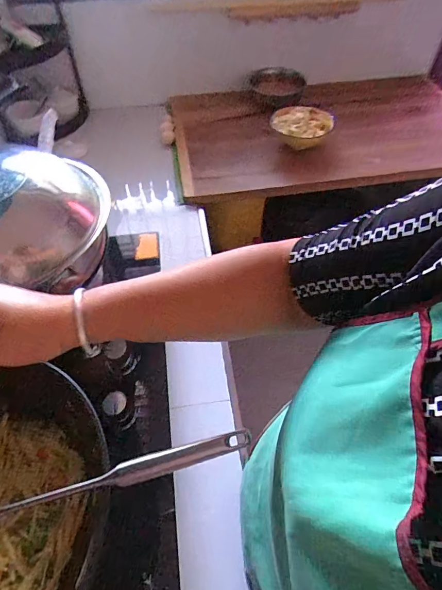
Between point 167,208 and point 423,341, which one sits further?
point 167,208

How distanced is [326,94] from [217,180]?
23.06 inches

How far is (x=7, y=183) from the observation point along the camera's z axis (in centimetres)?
51.5

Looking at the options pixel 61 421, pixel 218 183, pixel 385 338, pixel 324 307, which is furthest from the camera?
pixel 218 183

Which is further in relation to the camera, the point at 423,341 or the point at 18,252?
the point at 18,252

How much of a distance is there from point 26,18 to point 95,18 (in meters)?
0.213

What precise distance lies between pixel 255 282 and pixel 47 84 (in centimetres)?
126.2

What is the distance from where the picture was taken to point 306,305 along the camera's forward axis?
0.328 m

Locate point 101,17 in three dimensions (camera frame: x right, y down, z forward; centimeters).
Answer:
(-38.5, -88.9, 115.4)

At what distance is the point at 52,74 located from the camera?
3.932ft

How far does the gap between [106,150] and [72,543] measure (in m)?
1.668

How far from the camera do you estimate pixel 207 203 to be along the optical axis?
3.532 feet

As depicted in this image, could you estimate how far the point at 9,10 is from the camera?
3.623ft

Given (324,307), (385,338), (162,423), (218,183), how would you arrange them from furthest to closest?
(218,183) > (162,423) > (324,307) > (385,338)

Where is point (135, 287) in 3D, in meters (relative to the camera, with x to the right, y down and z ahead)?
(-0.076, -0.007, 0.320)

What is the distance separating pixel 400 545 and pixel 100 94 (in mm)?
1683

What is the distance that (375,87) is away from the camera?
134.9 centimetres

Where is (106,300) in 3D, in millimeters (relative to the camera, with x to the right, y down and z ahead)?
(-97, 5, 306)

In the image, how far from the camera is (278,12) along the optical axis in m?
1.202

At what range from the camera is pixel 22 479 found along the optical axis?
17.21 inches

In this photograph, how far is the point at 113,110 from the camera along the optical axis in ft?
4.954

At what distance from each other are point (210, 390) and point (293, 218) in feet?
2.293

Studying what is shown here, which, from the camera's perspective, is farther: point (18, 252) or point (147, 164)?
point (147, 164)
